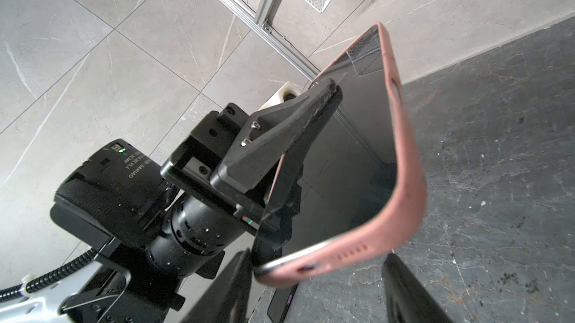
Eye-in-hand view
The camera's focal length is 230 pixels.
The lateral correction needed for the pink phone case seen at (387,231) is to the right.
